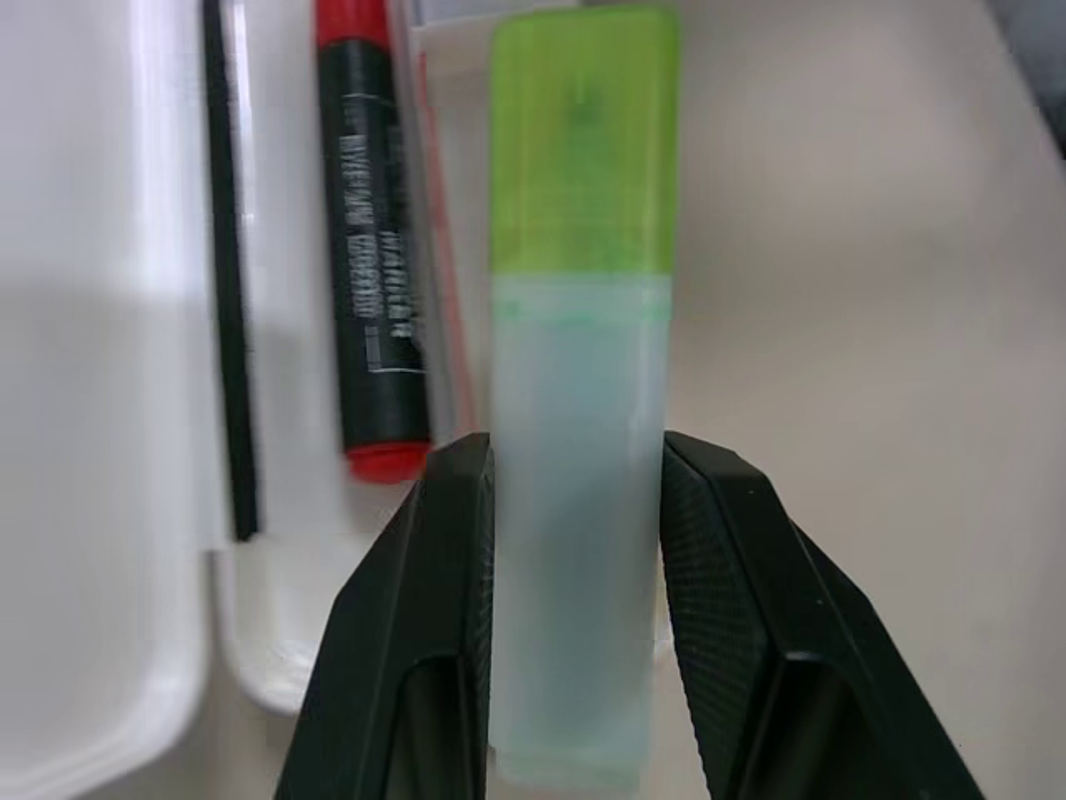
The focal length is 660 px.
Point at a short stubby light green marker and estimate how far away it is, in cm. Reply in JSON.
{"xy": [583, 79], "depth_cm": 9.0}
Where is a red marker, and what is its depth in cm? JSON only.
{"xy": [378, 357], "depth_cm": 13.2}
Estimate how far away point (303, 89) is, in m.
0.163
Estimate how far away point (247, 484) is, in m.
0.146
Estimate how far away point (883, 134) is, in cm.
14.8
